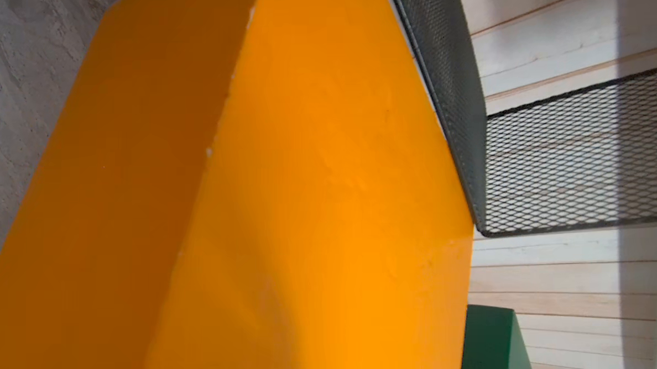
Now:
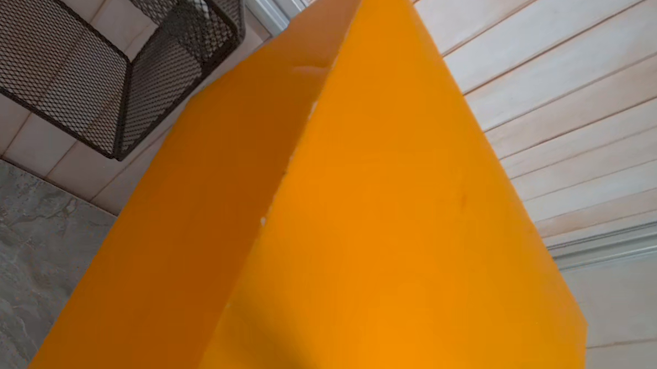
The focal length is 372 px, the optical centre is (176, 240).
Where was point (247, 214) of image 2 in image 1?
moved
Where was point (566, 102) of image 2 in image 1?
out of view
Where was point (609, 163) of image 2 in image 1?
out of view
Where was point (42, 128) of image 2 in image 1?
hidden
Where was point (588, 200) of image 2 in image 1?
out of view
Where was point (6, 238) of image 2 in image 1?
hidden
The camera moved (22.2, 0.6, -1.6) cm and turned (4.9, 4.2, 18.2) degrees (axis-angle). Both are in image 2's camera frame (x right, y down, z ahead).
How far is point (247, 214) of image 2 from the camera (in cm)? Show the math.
In image 1: it moved, so can't triangulate
Depth ~ 9.8 cm
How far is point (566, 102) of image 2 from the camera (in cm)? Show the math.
In image 1: out of view, so can't triangulate
Depth ~ 40.2 cm
